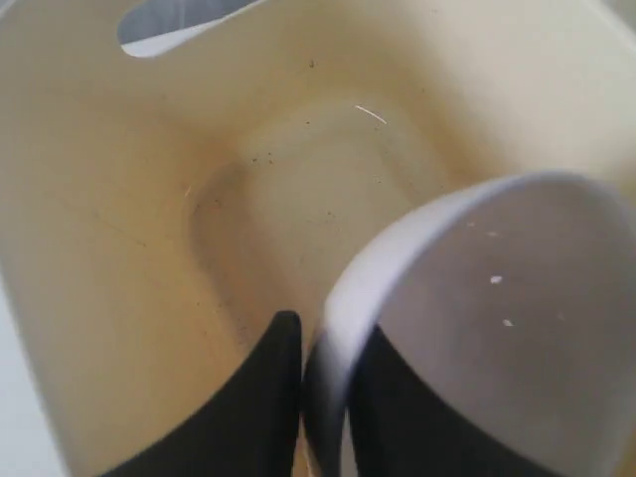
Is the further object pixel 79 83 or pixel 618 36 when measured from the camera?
pixel 79 83

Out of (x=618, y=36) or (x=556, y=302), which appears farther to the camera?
(x=556, y=302)

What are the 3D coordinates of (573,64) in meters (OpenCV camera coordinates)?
(0.081, -0.048, 0.155)

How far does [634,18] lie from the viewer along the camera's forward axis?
5.33 inches

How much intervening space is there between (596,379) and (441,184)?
0.450ft

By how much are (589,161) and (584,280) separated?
4.2cm

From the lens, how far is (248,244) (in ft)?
0.905

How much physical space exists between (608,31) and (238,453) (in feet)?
0.475

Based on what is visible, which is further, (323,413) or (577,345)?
(577,345)

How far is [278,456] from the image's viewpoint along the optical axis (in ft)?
0.242

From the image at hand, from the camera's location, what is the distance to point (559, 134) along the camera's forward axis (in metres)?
0.175

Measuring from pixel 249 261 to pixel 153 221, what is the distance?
0.056m

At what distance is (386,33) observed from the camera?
241 mm

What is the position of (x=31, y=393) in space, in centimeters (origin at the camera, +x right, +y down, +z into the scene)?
(-6.7, 4.1, 11.6)

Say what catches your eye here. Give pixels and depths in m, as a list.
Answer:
- white bowl (517, 299): 0.163 m
- tub floor (299, 199): 0.284 m

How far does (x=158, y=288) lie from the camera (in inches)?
8.55

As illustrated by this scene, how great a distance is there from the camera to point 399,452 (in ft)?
0.209

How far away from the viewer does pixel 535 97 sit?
7.00 inches
